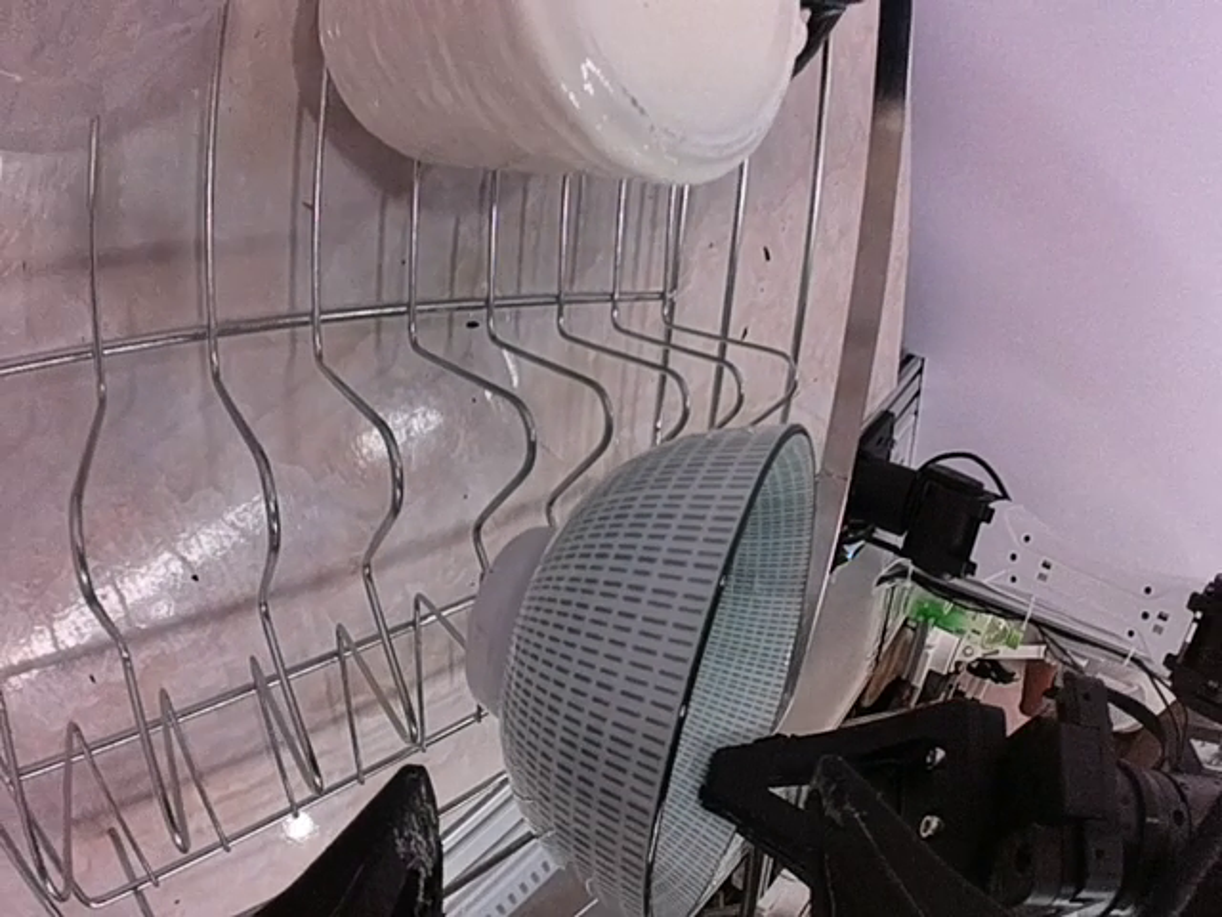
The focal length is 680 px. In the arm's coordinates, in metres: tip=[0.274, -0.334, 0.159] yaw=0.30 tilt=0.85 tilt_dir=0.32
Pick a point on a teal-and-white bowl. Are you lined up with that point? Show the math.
Teal-and-white bowl: at (652, 667)
Spot straight below the gripper: (239, 491)
Error right in the image ≈ 0.014 m
Error up in the image ≈ 0.014 m, after correcting for the viewing angle (in raw pixels, the point is below the landing spot)
Image right, in the arm's axes = (cos(yaw), sin(yaw)) = (cos(0.30), sin(0.30)) = (0.955, 0.296)
Image up, in the arm's axes = (-sin(yaw), cos(yaw)) = (-0.296, 0.955)
Move = error right × image right + error up × image up = 0.014 × (0.955, 0.296) + 0.014 × (-0.296, 0.955) = (0.009, 0.018) m
Goal = tip + move = (0.274, -0.334) + (0.009, 0.018) = (0.283, -0.316) m
Length of the move = √(0.009² + 0.018²) = 0.02012 m
Lined up (within 0.02 m)? 0.02012 ≥ 0.02, so no
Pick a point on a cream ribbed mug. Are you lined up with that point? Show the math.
Cream ribbed mug: at (552, 75)
Spot straight below the gripper: (239, 491)
Error right in the image ≈ 0.036 m
Error up in the image ≈ 0.102 m
Image right, in the arm's axes = (cos(yaw), sin(yaw)) = (cos(0.30), sin(0.30)) = (0.955, 0.296)
Image up, in the arm's axes = (-sin(yaw), cos(yaw)) = (-0.296, 0.955)
Move = error right × image right + error up × image up = 0.036 × (0.955, 0.296) + 0.102 × (-0.296, 0.955) = (0.004, 0.108) m
Goal = tip + move = (0.274, -0.334) + (0.004, 0.108) = (0.278, -0.226) m
Length of the move = √(0.004² + 0.108²) = 0.108 m
Lined up (within 0.02 m)? 0.108 ≥ 0.02, so no
